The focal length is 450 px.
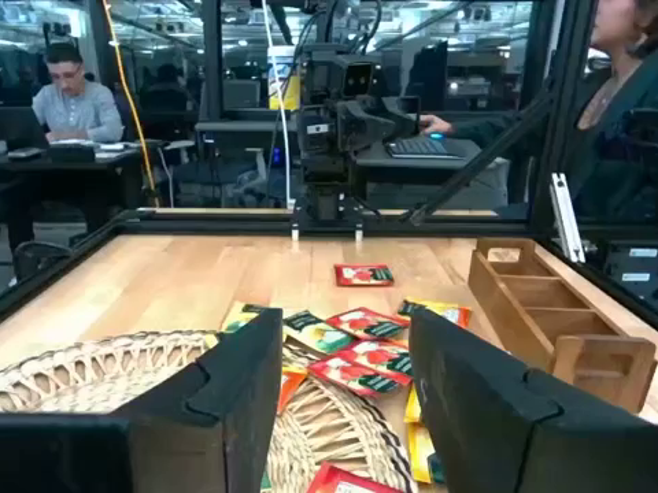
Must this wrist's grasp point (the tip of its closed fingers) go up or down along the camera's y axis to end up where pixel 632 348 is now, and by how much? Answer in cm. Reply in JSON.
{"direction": "down", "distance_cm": 5.7}

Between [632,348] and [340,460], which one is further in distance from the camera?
[632,348]

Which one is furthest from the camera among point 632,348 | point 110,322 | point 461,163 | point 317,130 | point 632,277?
point 461,163

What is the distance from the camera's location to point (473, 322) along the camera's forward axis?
0.491 meters

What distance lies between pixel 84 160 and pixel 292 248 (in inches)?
67.20

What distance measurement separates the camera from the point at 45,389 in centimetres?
34.8

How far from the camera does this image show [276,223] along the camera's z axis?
799 millimetres

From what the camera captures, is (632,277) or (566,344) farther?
(632,277)

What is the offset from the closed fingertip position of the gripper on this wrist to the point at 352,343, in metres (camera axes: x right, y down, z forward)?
(0.018, 0.074, 0.328)

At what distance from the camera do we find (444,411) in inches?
3.48

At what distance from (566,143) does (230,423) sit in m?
0.761

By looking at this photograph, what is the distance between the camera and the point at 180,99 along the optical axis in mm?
3075

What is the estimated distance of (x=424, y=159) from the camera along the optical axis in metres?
1.121

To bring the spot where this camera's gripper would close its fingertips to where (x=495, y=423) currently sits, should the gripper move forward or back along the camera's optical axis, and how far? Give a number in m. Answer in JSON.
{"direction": "back", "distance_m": 0.040}

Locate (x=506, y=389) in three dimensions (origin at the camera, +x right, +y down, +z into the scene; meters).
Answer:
(0.027, 0.022, 0.067)

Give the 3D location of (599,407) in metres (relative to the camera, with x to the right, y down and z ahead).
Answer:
(0.037, 0.022, 0.062)

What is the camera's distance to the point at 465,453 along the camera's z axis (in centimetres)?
8.0

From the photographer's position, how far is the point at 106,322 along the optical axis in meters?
0.469

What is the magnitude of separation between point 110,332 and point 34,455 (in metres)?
0.471

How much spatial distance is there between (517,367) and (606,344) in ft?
1.077

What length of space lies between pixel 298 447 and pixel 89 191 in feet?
7.826

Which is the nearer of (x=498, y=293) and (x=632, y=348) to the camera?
(x=632, y=348)

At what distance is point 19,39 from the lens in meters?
2.942

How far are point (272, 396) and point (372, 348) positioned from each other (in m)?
0.355

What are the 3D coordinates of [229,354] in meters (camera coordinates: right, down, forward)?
(-0.017, 0.019, 0.076)

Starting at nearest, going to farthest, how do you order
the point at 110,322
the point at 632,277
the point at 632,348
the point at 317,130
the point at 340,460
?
the point at 340,460 < the point at 632,348 < the point at 110,322 < the point at 317,130 < the point at 632,277

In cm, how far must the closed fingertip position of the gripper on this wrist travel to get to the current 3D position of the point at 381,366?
30.1
